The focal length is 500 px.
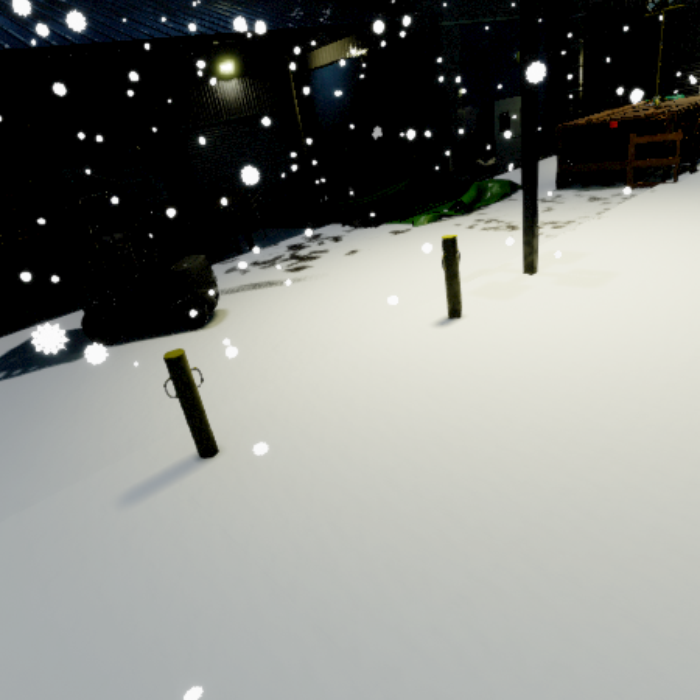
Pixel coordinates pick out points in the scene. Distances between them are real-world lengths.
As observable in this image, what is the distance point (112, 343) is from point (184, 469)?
17.6 feet

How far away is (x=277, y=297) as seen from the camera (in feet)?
33.6

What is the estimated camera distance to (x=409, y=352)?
6.49 meters

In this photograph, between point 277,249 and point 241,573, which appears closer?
point 241,573

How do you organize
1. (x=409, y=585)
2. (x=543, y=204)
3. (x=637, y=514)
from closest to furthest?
(x=409, y=585) < (x=637, y=514) < (x=543, y=204)

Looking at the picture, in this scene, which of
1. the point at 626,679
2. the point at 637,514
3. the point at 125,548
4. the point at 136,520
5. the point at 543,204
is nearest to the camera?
the point at 626,679

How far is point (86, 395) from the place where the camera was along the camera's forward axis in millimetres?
7360

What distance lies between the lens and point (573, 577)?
312cm

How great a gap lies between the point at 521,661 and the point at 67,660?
2842mm

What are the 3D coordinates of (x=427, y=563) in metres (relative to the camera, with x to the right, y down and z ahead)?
(0.52, 1.48, 3.39)

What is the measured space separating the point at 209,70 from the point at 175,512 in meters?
19.6

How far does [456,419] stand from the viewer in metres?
4.92

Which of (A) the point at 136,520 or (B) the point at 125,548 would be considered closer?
(B) the point at 125,548

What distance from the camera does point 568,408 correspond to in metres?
4.80

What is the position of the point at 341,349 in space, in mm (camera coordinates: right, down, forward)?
(-134, 5, 6959)

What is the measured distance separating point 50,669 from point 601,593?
11.5ft

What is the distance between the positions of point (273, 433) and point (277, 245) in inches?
431

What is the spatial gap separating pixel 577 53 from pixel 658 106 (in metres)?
8.56

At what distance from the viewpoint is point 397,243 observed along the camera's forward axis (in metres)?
12.7

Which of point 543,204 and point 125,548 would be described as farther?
point 543,204

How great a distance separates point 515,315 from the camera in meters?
7.03

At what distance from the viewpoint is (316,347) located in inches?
296

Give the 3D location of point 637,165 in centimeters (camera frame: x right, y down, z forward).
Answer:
(725, -464, 1316)
